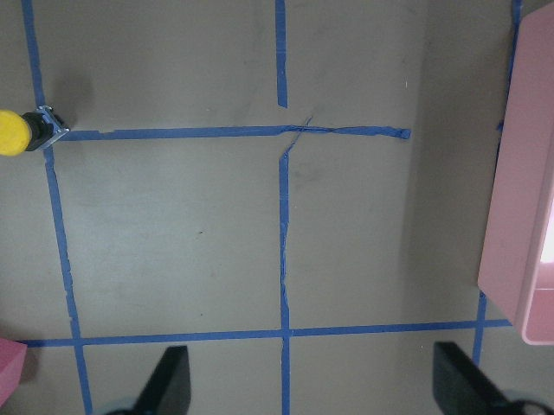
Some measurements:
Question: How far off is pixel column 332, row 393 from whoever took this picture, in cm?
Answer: about 50.4 cm

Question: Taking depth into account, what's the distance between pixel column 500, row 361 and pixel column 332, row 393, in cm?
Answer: about 21.5 cm

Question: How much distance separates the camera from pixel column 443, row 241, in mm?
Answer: about 460 mm

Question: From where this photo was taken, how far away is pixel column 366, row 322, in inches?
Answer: about 19.0 in

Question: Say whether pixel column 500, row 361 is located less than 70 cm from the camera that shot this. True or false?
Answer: true

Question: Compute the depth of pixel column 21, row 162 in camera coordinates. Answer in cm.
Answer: about 41.6 cm

